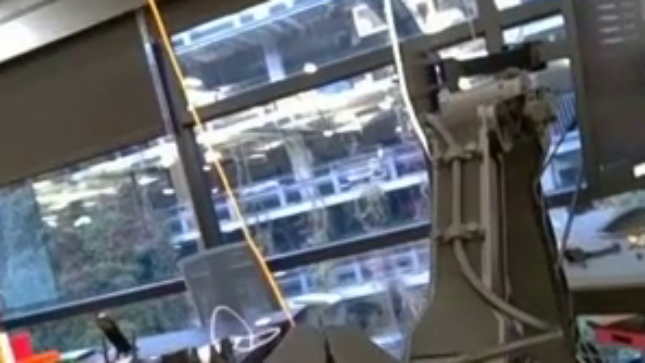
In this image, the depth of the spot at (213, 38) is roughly 11.3 ft.
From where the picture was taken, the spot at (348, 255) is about 11.1 ft away.
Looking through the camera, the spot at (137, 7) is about 11.2 ft away.
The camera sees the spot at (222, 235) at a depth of 11.4 ft.
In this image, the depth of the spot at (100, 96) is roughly 11.6 ft.
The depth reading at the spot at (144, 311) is 11.6 ft.
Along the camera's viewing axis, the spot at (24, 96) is 11.8 ft out.
